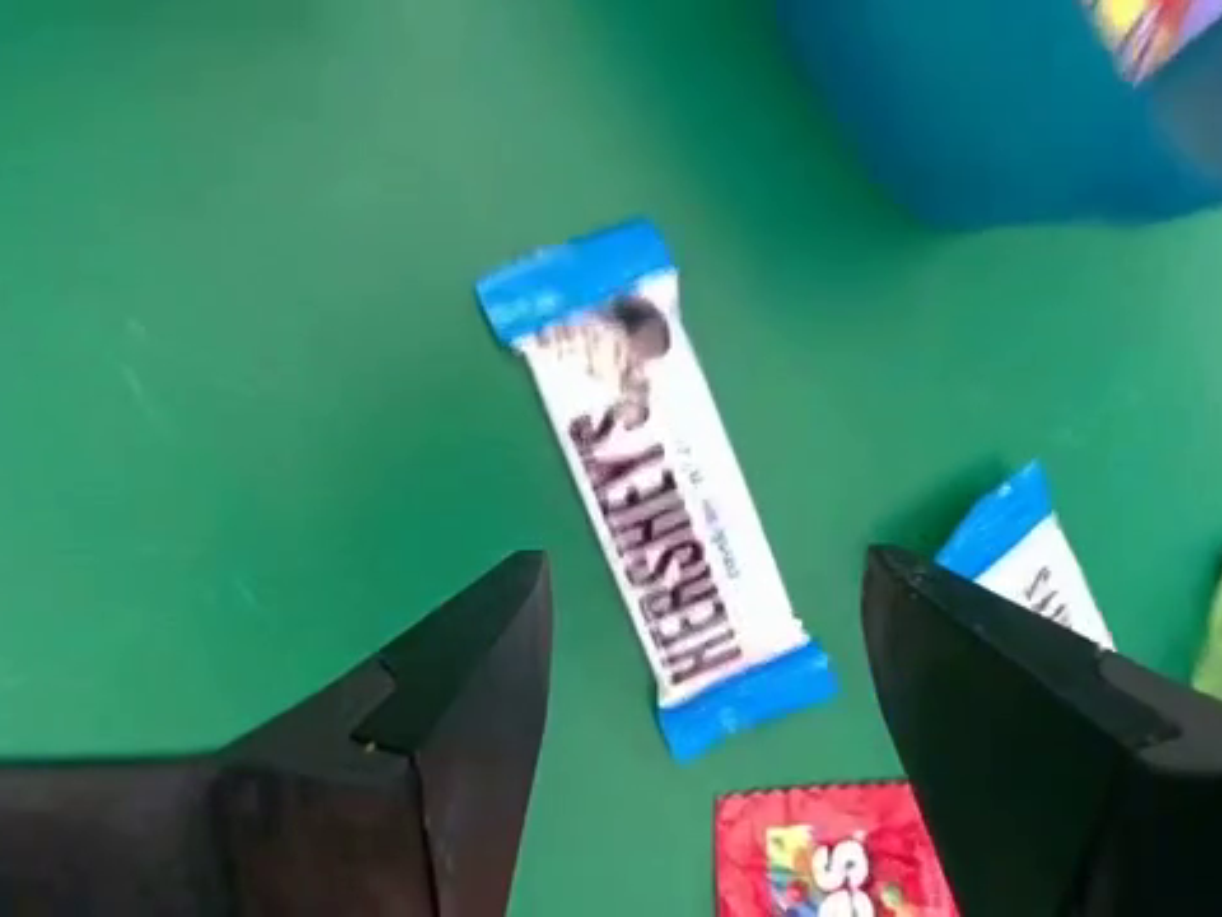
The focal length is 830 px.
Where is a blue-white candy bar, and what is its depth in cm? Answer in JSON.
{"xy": [663, 551], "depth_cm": 14.6}
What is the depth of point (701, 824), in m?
0.156
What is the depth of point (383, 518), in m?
0.142
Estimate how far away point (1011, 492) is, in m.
0.160
